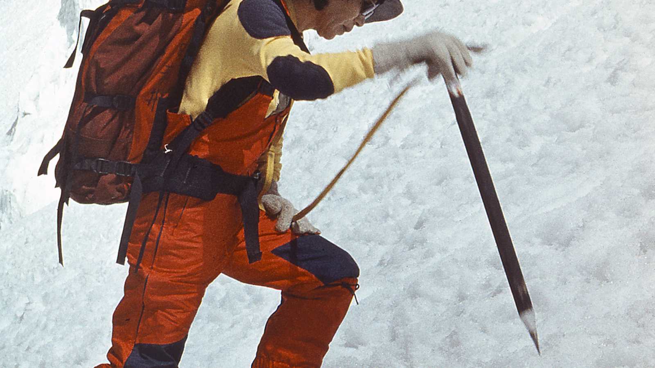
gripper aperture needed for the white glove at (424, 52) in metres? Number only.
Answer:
0.09
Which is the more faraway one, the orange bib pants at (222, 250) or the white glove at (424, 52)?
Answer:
orange bib pants
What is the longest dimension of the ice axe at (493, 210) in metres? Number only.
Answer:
0.64
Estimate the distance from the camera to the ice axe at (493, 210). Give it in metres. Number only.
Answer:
2.25
